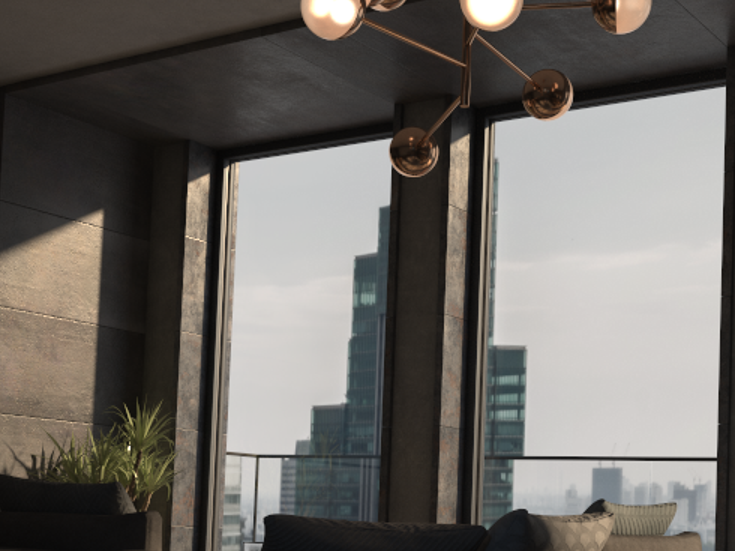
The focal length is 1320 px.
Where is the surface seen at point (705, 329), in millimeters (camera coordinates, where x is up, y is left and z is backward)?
(-270, -1684, -6588)

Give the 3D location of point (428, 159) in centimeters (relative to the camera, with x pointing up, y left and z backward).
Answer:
(43, -23, -514)

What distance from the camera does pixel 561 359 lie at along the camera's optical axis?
7016 millimetres

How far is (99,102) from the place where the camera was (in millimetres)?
7788

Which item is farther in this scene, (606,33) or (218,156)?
(218,156)

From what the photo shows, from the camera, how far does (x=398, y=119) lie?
7.54 metres

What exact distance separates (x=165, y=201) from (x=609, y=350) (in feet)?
10.3

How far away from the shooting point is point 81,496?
3.45 metres

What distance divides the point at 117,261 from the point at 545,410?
9.55 ft

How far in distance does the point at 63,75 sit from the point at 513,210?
2.56m

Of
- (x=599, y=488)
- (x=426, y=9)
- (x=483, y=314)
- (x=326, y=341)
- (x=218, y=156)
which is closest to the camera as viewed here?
(x=426, y=9)

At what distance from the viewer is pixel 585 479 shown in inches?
268

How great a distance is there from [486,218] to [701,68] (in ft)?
4.59

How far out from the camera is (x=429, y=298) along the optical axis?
7241mm

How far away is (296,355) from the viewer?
805cm

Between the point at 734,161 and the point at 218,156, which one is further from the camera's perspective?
the point at 218,156

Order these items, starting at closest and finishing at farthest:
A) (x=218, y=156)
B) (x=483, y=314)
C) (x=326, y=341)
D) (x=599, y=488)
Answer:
(x=599, y=488) → (x=483, y=314) → (x=326, y=341) → (x=218, y=156)

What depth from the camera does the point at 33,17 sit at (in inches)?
262

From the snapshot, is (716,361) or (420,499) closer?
(716,361)

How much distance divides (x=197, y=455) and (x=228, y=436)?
234mm

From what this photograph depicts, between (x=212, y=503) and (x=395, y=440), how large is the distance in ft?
5.29

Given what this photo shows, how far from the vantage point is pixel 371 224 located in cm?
789

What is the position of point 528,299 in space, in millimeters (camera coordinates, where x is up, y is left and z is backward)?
(-133, -873, -7196)
